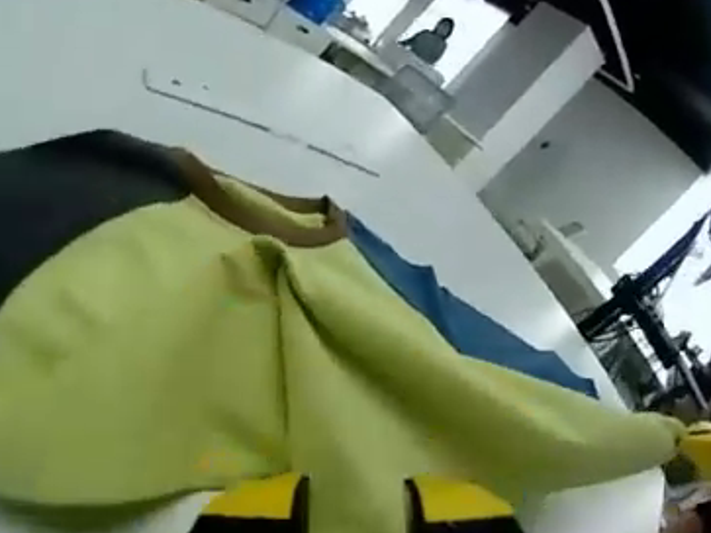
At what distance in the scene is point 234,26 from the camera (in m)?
0.681

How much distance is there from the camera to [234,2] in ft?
5.926

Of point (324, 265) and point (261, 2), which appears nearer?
point (324, 265)

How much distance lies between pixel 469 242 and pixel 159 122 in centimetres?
43.5

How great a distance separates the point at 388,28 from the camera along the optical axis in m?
5.873

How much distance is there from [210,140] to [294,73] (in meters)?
0.434

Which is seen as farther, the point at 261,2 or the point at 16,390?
the point at 261,2

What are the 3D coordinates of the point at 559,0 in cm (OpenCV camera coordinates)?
(227.0, -306.4, 354.0)

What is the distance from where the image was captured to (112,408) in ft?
0.365

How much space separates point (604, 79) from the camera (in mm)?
4320

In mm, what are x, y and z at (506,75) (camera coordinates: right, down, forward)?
(1624, -2109, 3952)

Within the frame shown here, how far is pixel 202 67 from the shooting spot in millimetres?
412

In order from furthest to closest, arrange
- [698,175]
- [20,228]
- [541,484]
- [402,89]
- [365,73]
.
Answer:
[698,175]
[365,73]
[402,89]
[541,484]
[20,228]

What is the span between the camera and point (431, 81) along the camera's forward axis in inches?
98.92

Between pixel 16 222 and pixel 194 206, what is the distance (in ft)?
0.345

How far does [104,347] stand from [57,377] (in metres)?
0.022

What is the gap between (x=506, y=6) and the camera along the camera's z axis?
4697 millimetres

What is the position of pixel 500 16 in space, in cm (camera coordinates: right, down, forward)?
(201.7, -357.1, 480.5)

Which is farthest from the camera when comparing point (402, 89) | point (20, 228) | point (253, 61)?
point (402, 89)

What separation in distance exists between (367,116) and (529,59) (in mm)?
4069

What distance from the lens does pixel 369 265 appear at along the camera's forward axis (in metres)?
0.301

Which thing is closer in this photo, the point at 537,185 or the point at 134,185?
the point at 134,185
